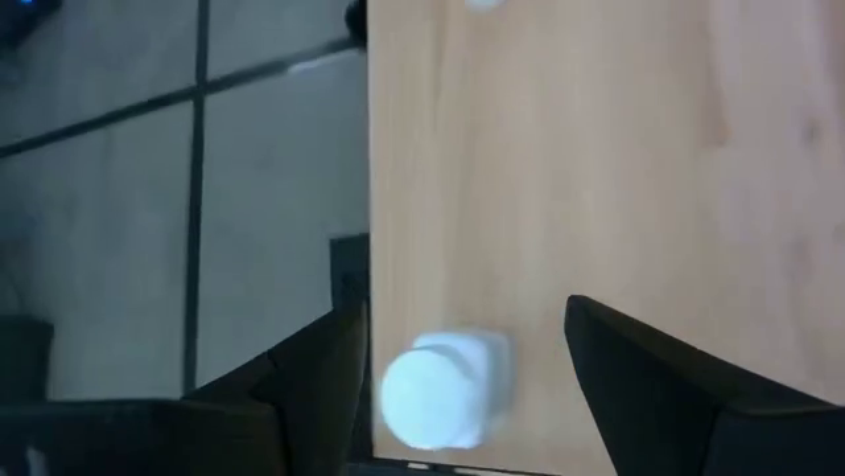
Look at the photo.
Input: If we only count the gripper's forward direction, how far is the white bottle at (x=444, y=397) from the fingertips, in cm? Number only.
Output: 4.2
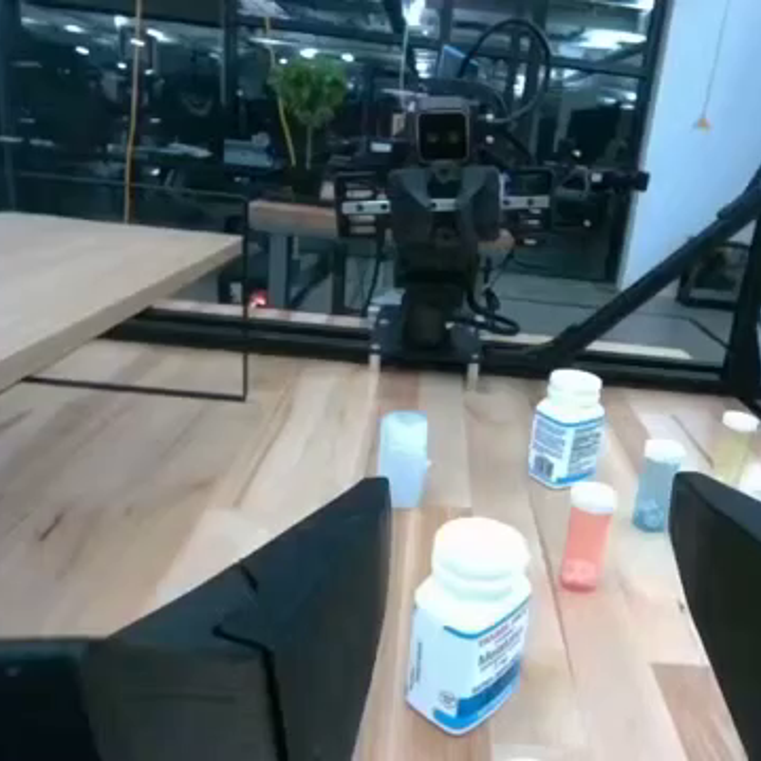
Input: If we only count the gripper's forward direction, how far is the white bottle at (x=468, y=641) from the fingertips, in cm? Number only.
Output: 13.1
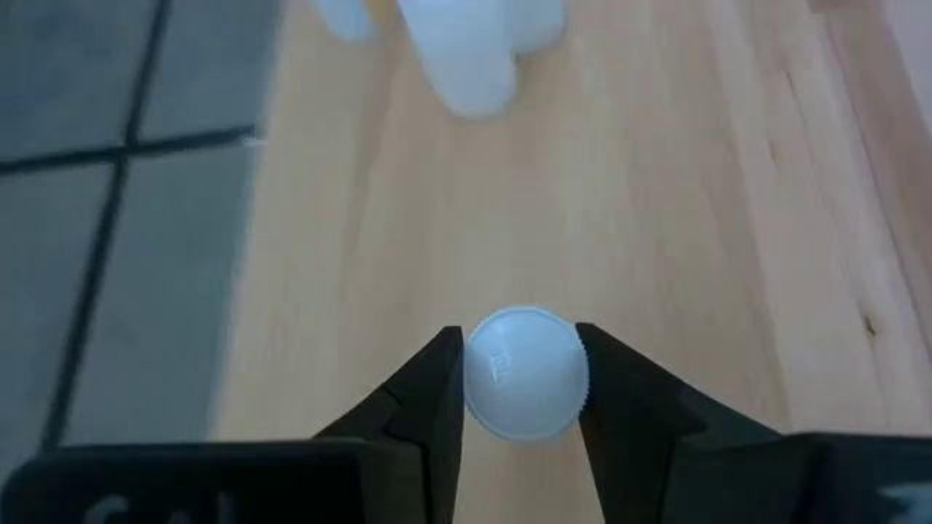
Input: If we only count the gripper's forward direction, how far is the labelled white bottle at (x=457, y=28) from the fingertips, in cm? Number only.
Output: 8.1
